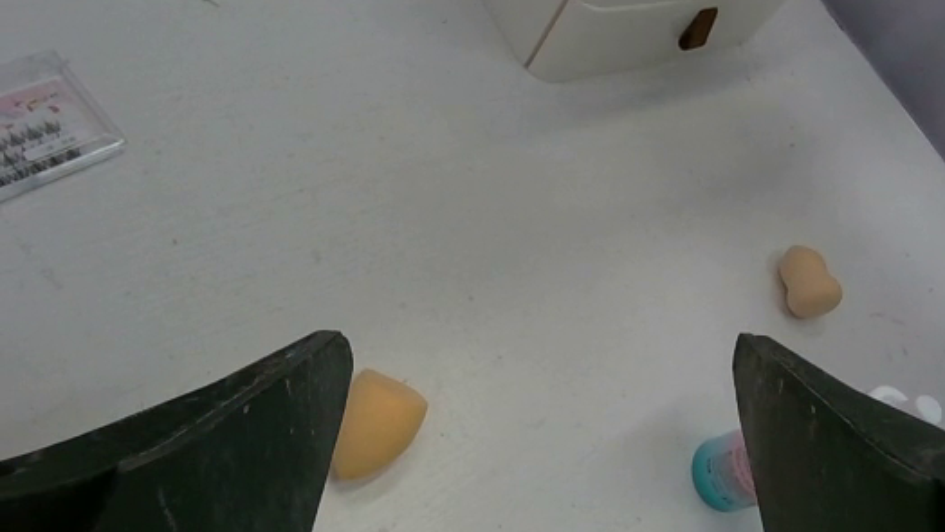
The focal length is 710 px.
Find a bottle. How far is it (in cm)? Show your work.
Pixel: (724, 478)
Edges: (713, 439), (731, 511)
Apparent size = sqrt((731 - 713)^2 + (511 - 439)^2) = 74 px
Actual size: about 4.2 cm
Distance from the camera = focal length * actual size / apparent size = 710 * 4.2 / 74 = 40.3 cm
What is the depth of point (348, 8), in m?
0.472
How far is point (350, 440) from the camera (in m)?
0.328
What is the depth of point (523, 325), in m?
0.426
